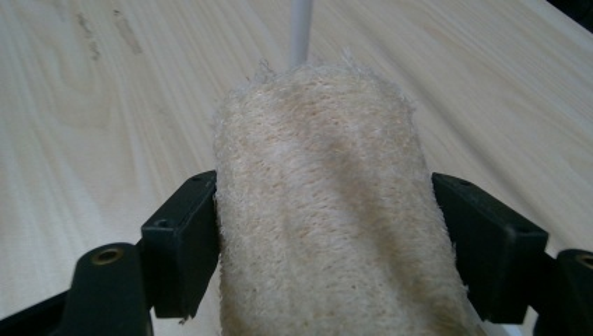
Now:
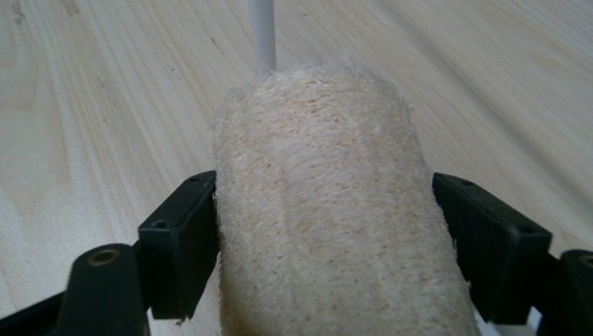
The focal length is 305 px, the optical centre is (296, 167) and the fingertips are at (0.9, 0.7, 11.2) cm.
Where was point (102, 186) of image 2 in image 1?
[162, 191]
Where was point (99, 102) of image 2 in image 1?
[158, 125]
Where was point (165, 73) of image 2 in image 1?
[209, 103]
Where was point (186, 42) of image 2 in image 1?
[226, 79]
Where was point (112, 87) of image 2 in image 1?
[168, 113]
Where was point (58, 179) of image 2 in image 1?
[128, 186]
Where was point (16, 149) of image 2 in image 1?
[95, 160]
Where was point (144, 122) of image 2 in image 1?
[193, 142]
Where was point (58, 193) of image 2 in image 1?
[128, 197]
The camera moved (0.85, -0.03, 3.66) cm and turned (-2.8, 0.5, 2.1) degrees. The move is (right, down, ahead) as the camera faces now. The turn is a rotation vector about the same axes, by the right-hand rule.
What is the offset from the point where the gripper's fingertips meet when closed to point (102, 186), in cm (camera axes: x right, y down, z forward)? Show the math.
Match in image 1: (162, 191)
Lens distortion: small
With the camera's turn undone = (162, 191) rotated by (2.8, -0.5, -2.1) degrees = (160, 181)
Disparity in x = 160 - 102 = 58 px
Pixels from centre = 160 - 296 = -136 px
Depth = (focal length · move right - pixels from centre · move ahead) / disparity = (305 · 0.85 - (-136) · 3.66) / 58 = (259.25 - (-497.76)) / 58 = 757.01 / 58 = 13.1 cm
Right of the camera = (x - centre x) · depth / focal length = (102 - 296) · 13.1 / 305 = -8.3 cm
Down from the camera = (y - centre y) · depth / focal length = (186 - 167) · 13.1 / 305 = 0.8 cm
Offset = (right, down, depth) - fingertips = (-8.3, 0.8, 13.1) - (0.9, 0.7, 11.2) = (-9.2, 0.1, 1.9) cm
Would the fingertips close on that exact spot? no
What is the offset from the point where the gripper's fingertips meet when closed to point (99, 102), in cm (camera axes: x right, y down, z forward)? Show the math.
Match in image 1: (158, 125)
Lens distortion: small
With the camera's turn undone = (158, 125) rotated by (2.8, -0.5, -2.1) degrees = (152, 115)
Disparity in x = 152 - 99 = 53 px
Pixels from centre = 152 - 296 = -144 px
Depth = (focal length · move right - pixels from centre · move ahead) / disparity = (305 · 0.85 - (-144) · 3.66) / 53 = (259.25 - (-527.04)) / 53 = 786.29 / 53 = 14.8 cm
Right of the camera = (x - centre x) · depth / focal length = (99 - 296) · 14.8 / 305 = -9.6 cm
Down from the camera = (y - centre y) · depth / focal length = (102 - 167) · 14.8 / 305 = -3.2 cm
Offset = (right, down, depth) - fingertips = (-9.6, -3.2, 14.8) - (0.9, 0.7, 11.2) = (-10.5, -3.9, 3.6) cm
Would the fingertips close on that exact spot? no
